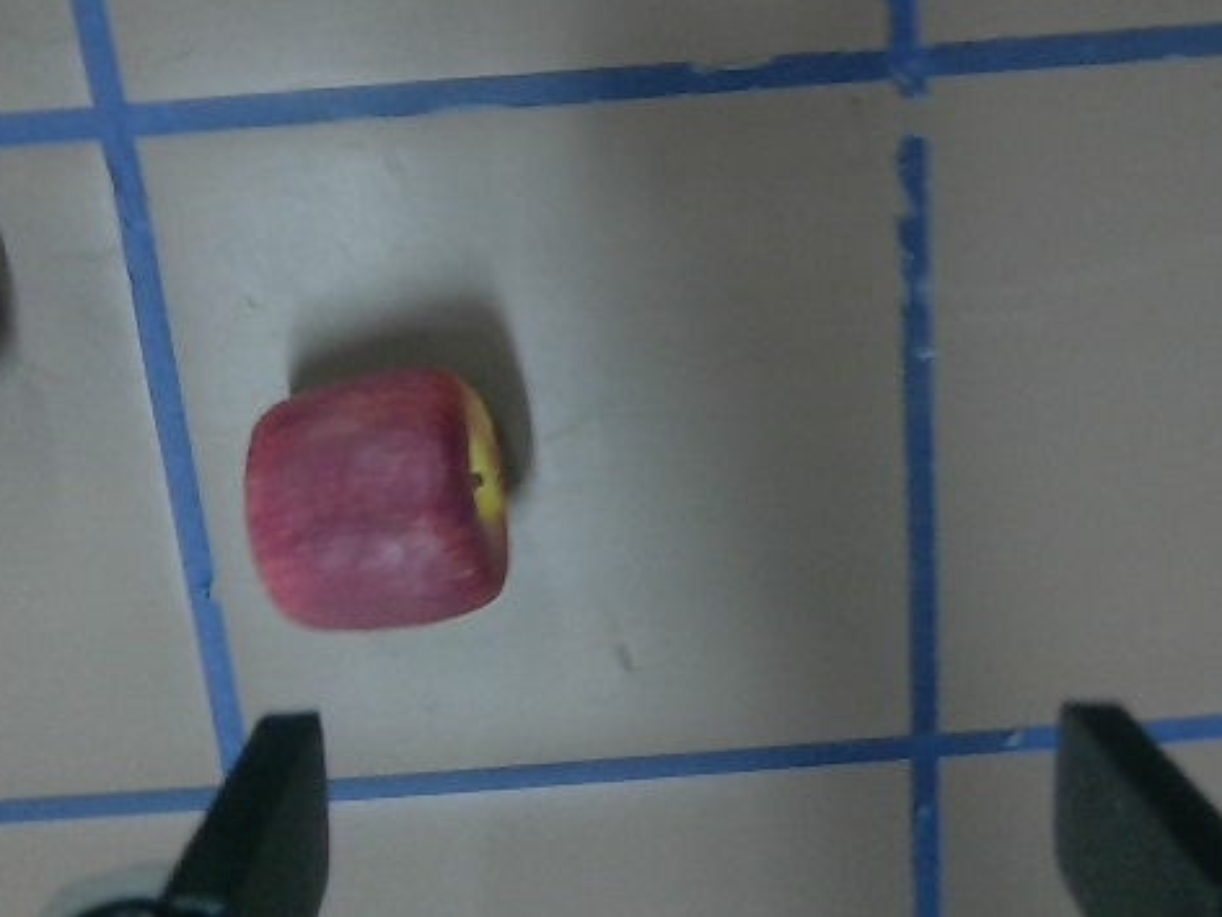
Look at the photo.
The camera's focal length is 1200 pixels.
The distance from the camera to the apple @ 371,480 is 0.33m.
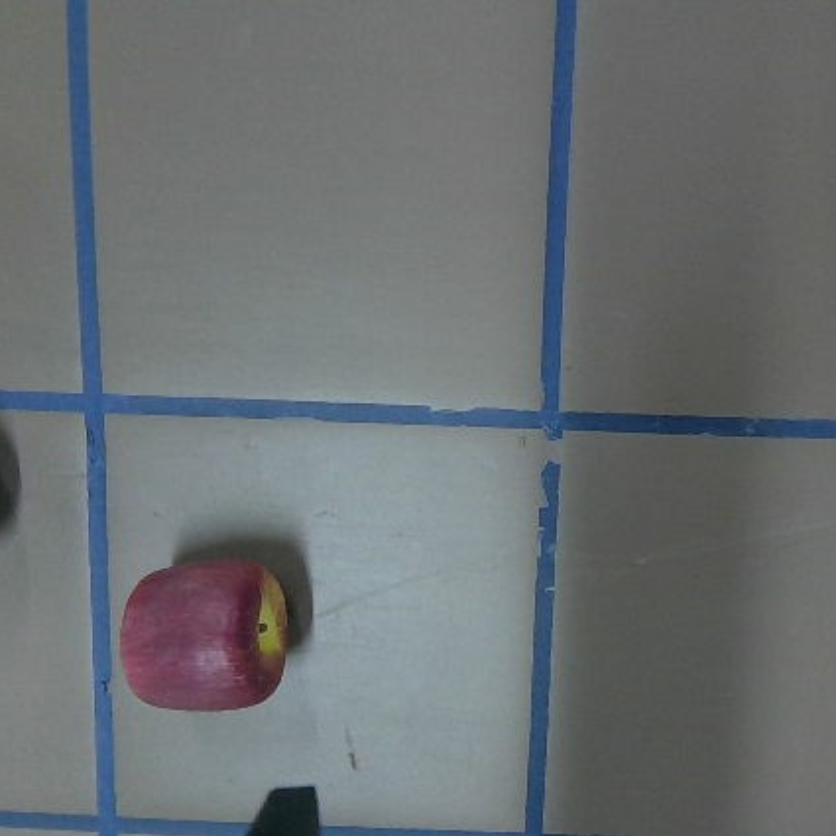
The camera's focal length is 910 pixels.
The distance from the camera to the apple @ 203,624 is 0.43m.
